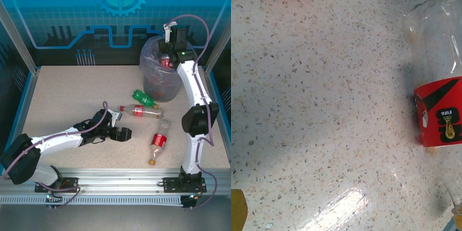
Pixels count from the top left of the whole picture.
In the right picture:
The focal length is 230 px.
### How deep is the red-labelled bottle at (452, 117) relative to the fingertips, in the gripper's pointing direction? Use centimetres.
About 13 cm.

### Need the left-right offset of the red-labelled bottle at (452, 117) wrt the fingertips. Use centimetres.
Right by 9 cm.

